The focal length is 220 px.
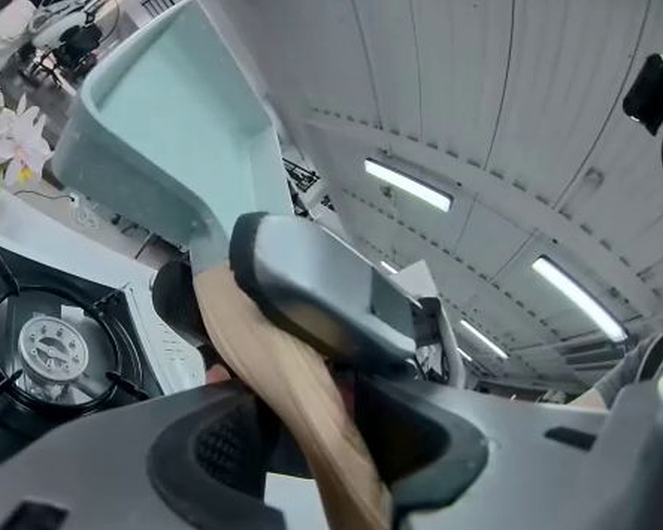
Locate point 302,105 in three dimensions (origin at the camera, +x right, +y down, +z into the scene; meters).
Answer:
(-0.419, -2.469, 3.041)

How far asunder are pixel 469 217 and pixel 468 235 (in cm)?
38.6

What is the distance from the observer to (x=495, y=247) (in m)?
2.623

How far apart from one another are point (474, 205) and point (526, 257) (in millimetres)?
915

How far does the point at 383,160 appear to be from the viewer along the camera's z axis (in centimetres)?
291.5

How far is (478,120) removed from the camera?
61.79 inches

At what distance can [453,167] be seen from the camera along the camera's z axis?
2.119 metres

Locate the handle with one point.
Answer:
(296, 402)

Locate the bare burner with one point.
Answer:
(51, 350)

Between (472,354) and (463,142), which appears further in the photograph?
(472,354)

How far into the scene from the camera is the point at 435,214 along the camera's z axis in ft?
10.059

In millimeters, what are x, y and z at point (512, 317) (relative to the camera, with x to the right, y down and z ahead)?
(3170, 907, 3362)

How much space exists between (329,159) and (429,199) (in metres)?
2.340

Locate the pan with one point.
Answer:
[163,120]

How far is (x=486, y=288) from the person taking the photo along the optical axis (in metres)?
3.447

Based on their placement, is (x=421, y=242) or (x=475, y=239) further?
(x=421, y=242)

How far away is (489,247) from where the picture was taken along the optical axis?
8.917ft

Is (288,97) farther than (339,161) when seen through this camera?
No

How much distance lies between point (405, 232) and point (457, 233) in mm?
1195

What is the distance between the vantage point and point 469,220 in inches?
103.60
